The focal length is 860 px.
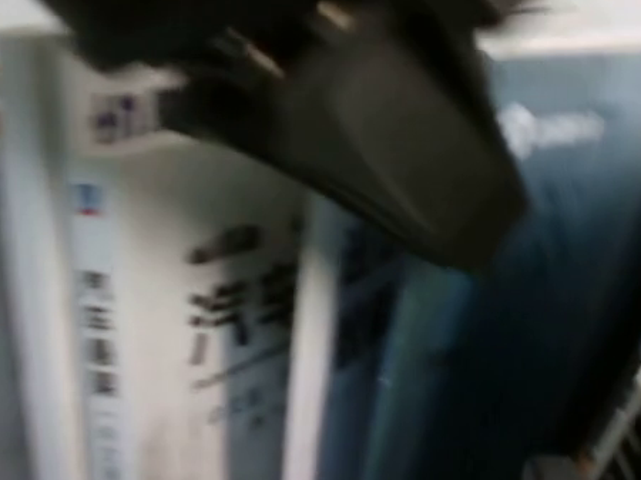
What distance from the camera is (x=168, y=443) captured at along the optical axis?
230 millimetres

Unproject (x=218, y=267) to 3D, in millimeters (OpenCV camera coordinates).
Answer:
(-27, 7, 232)

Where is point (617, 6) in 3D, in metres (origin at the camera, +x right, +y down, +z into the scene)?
(0.122, -0.096, 0.360)

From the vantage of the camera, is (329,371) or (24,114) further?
(329,371)

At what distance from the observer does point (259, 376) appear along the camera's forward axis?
0.843 feet

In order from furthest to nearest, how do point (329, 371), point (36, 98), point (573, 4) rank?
point (573, 4) → point (329, 371) → point (36, 98)

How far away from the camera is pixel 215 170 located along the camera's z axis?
224 mm

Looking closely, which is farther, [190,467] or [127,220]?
[190,467]

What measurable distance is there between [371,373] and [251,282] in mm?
44

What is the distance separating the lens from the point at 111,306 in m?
0.211

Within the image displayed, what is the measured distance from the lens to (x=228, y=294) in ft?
0.779

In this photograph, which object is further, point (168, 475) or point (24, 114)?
point (168, 475)

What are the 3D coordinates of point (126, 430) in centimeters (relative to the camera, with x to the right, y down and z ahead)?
(-5.0, 4.9, 22.0)

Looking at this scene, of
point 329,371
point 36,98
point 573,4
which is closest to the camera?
point 36,98

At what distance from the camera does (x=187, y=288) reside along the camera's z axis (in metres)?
0.224

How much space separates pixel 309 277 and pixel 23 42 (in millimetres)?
85

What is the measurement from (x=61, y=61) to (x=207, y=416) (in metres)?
0.103

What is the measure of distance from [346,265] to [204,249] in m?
0.038

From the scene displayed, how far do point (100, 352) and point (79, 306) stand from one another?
0.013 meters

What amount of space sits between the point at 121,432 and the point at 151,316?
0.032 metres

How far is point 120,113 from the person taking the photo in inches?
8.28

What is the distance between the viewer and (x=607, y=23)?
1.191ft

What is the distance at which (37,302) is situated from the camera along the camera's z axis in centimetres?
21.8
